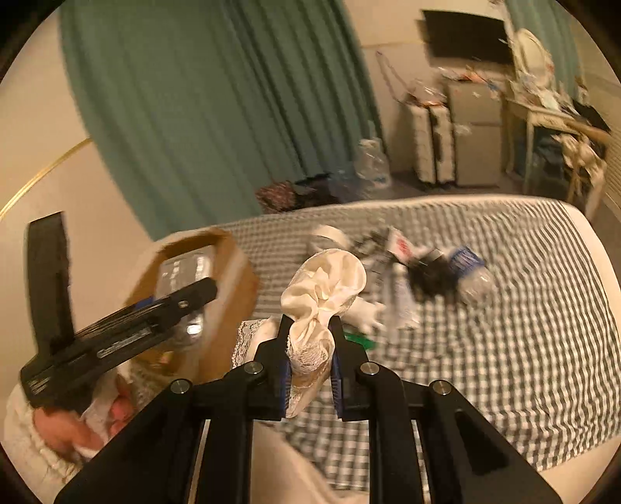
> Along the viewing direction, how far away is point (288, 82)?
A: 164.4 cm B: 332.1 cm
A
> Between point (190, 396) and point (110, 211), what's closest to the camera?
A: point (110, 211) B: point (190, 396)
B
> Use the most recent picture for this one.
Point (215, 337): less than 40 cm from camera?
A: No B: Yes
B
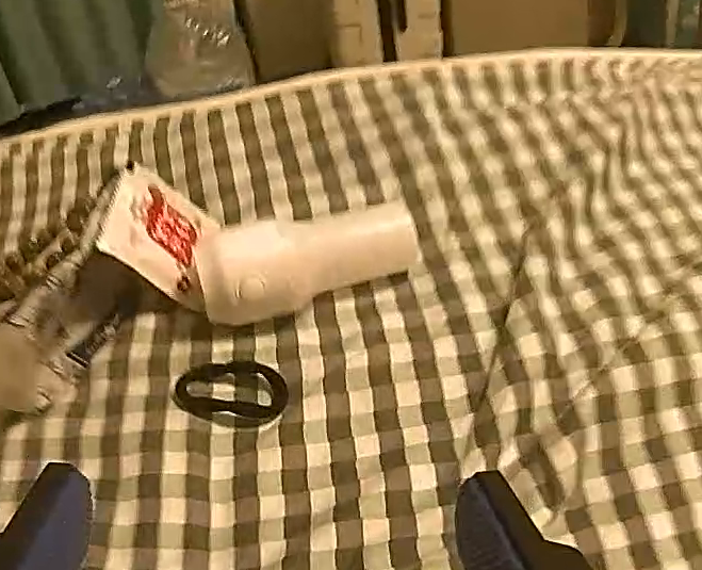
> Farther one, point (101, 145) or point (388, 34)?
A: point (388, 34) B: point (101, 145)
A
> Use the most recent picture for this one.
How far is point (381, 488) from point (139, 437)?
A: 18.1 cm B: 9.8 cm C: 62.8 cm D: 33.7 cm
B
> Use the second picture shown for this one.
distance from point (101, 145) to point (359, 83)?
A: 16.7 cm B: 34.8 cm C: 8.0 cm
A
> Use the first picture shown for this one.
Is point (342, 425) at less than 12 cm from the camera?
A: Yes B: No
B
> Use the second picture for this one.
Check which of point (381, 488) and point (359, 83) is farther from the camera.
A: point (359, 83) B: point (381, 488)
A
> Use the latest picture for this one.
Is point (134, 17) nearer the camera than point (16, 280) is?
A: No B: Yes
A
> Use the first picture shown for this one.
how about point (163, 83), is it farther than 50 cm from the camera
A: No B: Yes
B
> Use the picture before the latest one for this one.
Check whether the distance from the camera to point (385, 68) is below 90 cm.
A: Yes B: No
B
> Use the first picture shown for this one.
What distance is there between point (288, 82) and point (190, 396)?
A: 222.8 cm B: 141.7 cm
A
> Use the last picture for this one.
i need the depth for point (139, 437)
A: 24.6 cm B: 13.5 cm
A
